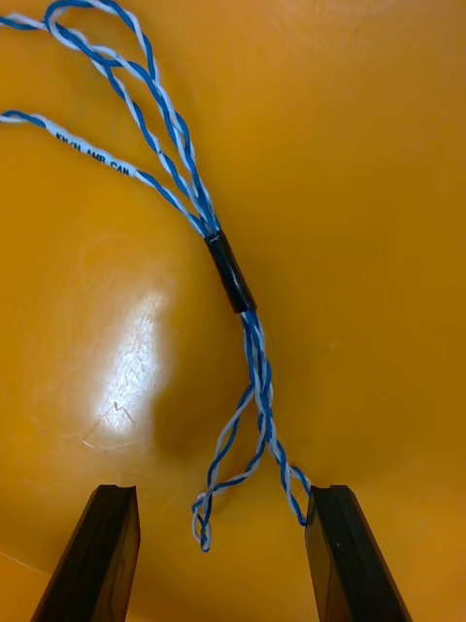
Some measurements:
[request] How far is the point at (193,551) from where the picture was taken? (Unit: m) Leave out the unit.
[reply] 0.129
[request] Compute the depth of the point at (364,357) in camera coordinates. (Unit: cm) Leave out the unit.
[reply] 9.7
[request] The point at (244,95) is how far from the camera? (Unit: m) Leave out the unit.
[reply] 0.082
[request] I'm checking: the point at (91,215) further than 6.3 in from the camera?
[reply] No.
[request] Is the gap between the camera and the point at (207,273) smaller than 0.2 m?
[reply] Yes.
